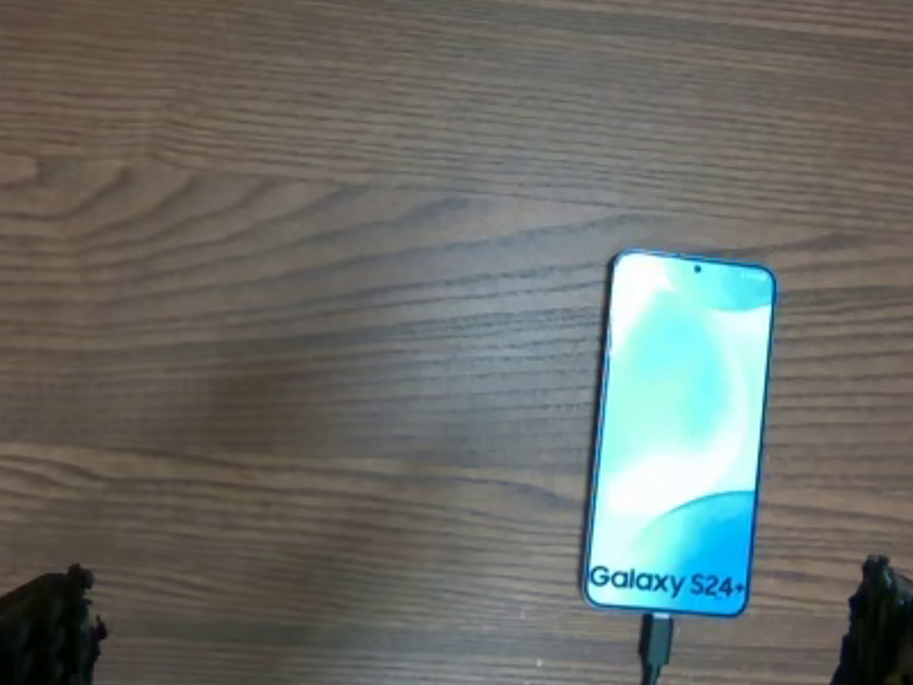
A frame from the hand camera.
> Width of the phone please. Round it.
The span of the phone from edge to edge is 3 inches.
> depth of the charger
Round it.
The range from the camera to the charger is 13 inches.
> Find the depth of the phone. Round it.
The photo places the phone at a depth of 13 inches.
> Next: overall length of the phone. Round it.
The actual length of the phone is close to 6 inches.
